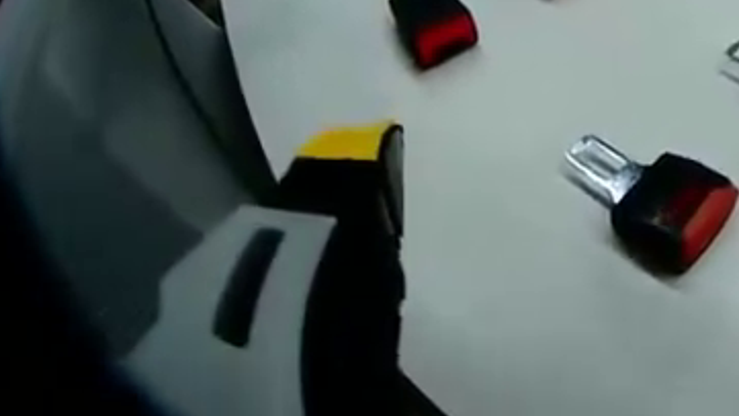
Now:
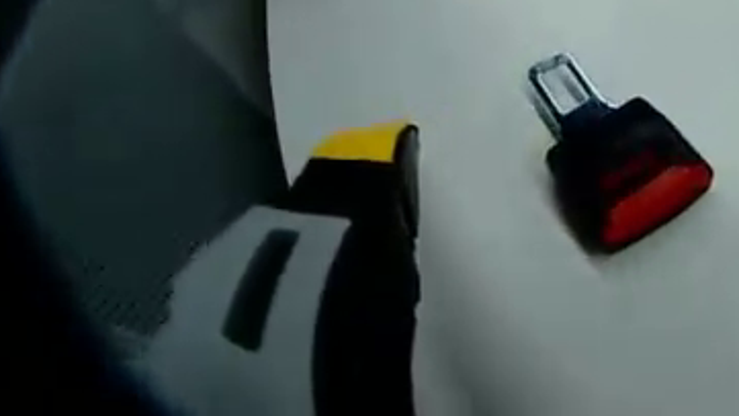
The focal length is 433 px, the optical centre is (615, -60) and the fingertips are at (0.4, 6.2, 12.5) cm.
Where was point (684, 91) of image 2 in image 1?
[689, 145]
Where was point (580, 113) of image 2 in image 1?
[622, 175]
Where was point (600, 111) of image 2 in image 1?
[637, 170]
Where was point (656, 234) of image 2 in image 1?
[707, 252]
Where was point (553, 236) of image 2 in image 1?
[630, 274]
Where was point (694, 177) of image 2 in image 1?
[729, 198]
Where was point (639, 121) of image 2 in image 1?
[674, 169]
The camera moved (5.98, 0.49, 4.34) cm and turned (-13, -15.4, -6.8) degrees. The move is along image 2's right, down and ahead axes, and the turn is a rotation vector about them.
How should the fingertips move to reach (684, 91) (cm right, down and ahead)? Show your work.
Same point in image 1: (689, 145)
Lens distortion: large, but it has little effect on this depth
Corrected for the turn = (689, 145) rotated by (13, 15.4, 6.8) degrees = (786, 59)
Shift in x = 786 - 684 = 102 px
Pixels from centre = 786 - 615 = 171 px
Depth = (focal length × move right - pixels from centre × move ahead) / shift = (433 × 5.98 - 171 × 4.34) / 102 = (2589.34 - 742.14) / 102 = 1847.2 / 102 = 18.1 cm
Right of the camera ≈ 3.0 cm
Down from the camera ≈ 6.6 cm
From the fingertips = (right, down, depth) - fingertips = (3.0, 6.6, 18.1) - (0.4, 6.2, 12.5) = (2.6, 0.4, 5.6) cm
Would the fingertips close on that exact spot? no
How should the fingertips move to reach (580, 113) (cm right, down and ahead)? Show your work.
Same point in image 1: (622, 175)
Lens distortion: large, but it has little effect on this depth
Corrected for the turn = (622, 175) rotated by (13, 15.4, 6.8) degrees = (715, 71)
Shift in x = 715 - 580 = 135 px
Pixels from centre = 715 - 615 = 100 px
Depth = (focal length × move right - pixels from centre × move ahead) / shift = (433 × 5.98 - 100 × 4.34) / 135 = (2589.34 - 434) / 135 = 2155.34 / 135 = 16.0 cm
Right of the camera ≈ -1.4 cm
Down from the camera ≈ 6.8 cm
From the fingertips = (right, down, depth) - fingertips = (-1.4, 6.8, 16.0) - (0.4, 6.2, 12.5) = (-1.8, 0.6, 3.5) cm
Would the fingertips close on that exact spot? no
